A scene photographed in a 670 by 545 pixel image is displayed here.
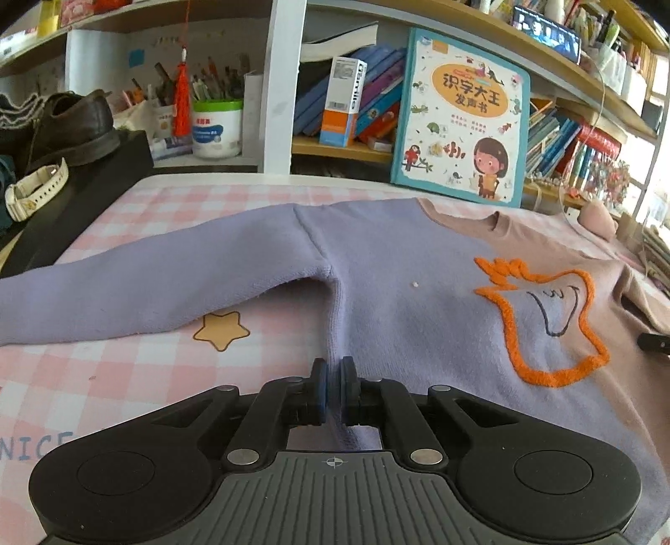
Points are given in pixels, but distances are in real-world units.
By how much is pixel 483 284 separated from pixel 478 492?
0.229 meters

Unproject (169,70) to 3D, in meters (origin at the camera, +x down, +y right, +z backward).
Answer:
(-0.473, -0.359, -0.481)

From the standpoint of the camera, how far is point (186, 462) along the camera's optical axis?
54mm

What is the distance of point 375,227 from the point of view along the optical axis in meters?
0.295

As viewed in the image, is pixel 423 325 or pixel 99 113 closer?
pixel 423 325

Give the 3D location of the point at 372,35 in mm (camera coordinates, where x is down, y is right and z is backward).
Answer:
(-383, 54, -357)

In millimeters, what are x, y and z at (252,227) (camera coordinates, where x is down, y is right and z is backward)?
(-54, -72, -260)

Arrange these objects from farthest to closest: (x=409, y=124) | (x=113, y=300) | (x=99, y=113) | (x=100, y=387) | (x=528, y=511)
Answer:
(x=409, y=124) → (x=99, y=113) → (x=113, y=300) → (x=100, y=387) → (x=528, y=511)

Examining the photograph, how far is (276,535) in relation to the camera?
0.128 feet

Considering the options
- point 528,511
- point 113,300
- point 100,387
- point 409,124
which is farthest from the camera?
point 409,124

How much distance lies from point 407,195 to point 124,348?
0.393 meters

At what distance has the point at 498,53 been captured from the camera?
42.8 cm

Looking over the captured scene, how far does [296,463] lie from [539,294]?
0.818 feet

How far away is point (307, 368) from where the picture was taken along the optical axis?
0.568 ft

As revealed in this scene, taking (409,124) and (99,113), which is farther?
(409,124)

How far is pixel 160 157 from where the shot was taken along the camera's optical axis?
1.488ft

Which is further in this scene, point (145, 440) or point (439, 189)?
point (439, 189)

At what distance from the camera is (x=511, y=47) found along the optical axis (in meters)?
0.394

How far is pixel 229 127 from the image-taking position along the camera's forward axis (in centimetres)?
43.7

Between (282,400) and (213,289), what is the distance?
0.454ft

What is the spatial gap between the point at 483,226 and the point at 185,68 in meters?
0.476

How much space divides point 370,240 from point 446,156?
27.7cm

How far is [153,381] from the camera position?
14.7 centimetres
